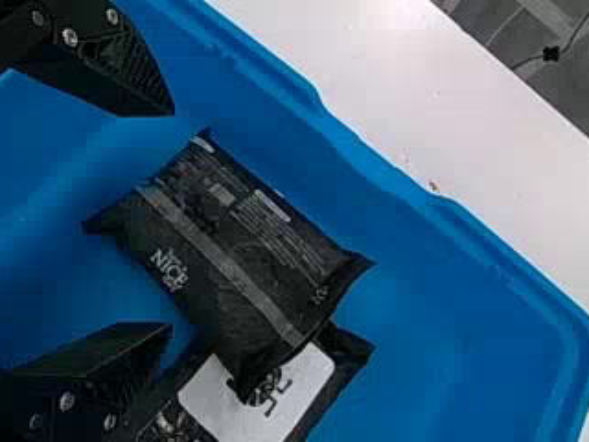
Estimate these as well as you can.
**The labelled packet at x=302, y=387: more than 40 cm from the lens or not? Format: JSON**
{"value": false}

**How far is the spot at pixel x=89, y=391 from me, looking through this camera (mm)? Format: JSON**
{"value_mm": 119}

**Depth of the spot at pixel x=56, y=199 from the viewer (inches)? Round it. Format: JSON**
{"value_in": 9}

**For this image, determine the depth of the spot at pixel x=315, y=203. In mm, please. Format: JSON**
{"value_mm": 249}

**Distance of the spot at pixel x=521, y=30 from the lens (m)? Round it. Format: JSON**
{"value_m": 1.40}

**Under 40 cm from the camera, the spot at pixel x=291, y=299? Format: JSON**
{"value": true}

